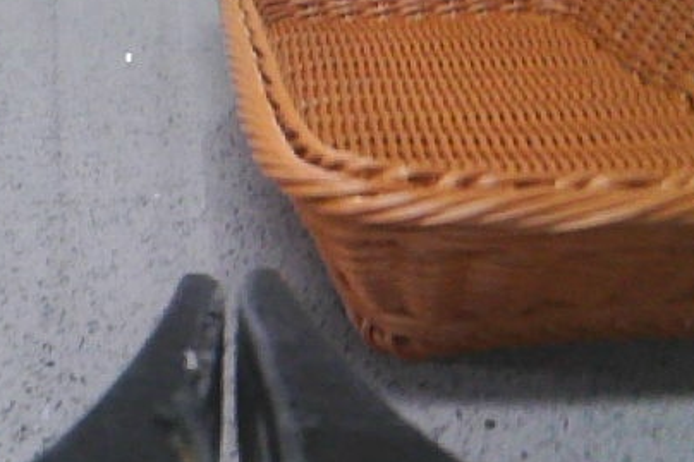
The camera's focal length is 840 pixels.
the brown wicker basket near 500,201 lateral displacement (centimeters; use signs: + is right) = +6.3
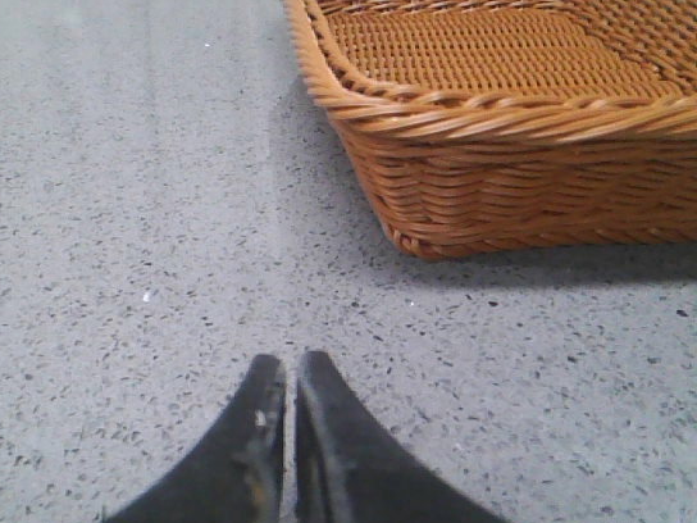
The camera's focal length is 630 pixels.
the brown basket near 492,135 lateral displacement (centimeters; positive means right) = +5.6
